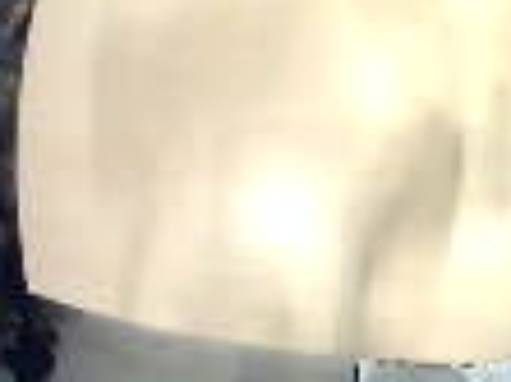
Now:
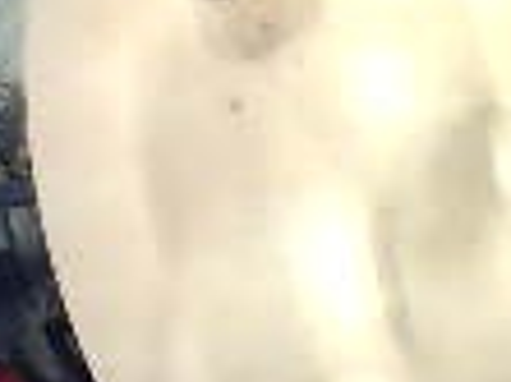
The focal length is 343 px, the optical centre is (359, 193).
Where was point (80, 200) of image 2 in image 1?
[78, 27]
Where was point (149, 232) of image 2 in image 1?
[143, 69]
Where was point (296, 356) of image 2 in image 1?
[263, 238]
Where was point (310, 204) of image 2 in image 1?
[333, 73]
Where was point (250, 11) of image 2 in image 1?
out of view
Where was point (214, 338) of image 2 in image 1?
[174, 200]
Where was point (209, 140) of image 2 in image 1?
out of view
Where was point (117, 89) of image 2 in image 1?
out of view
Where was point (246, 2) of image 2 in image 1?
out of view
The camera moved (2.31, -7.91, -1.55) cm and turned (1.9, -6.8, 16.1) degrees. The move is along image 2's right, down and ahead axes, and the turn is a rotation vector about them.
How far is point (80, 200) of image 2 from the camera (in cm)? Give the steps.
Same point in image 1: (78, 27)
Lens distortion: too large to triangulate
Depth ≈ 29.3 cm
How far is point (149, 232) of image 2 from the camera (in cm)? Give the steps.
Same point in image 1: (143, 69)
Lens distortion: too large to triangulate
Depth ≈ 27.8 cm
